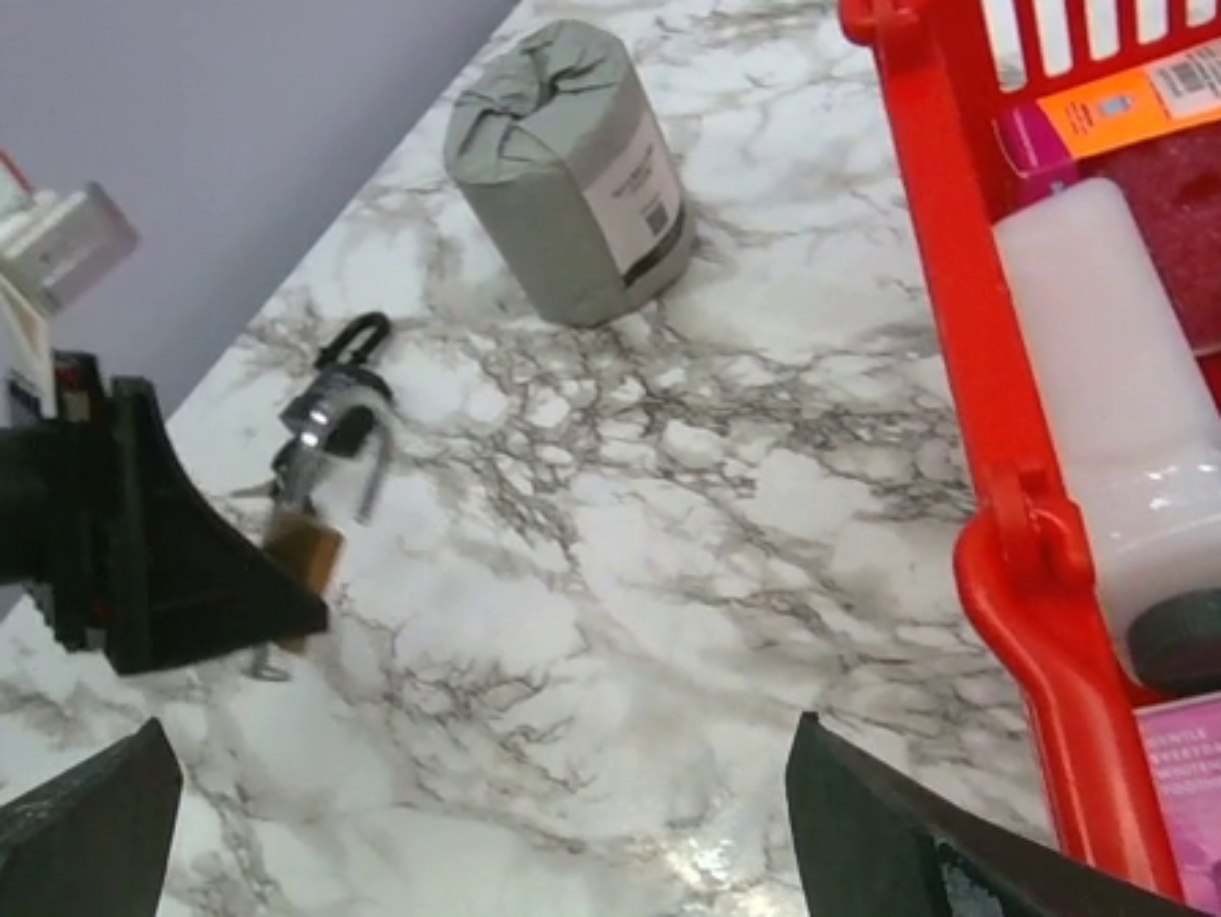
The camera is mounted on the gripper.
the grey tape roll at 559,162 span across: 4in
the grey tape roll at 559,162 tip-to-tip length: 6in
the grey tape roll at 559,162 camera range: 20in
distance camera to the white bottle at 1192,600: 11in
